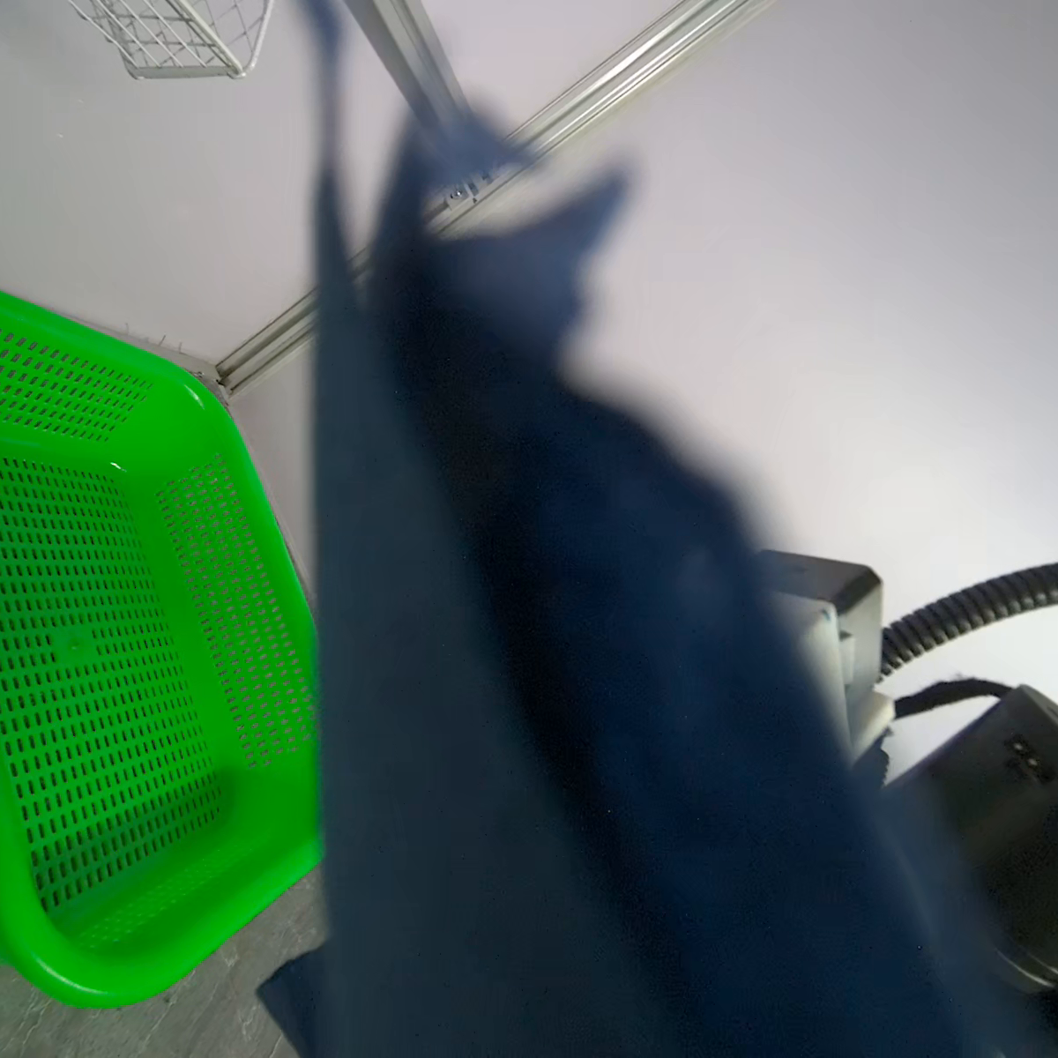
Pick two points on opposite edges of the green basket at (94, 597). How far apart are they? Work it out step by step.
Actual size ~ 37.2 cm
Edge pixels: (29, 304), (177, 978)
Apparent size = sqrt((177 - 29)**2 + (978 - 304)**2) = 690 px
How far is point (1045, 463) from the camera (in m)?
0.57
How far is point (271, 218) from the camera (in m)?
0.61
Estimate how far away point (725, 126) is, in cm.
64.6
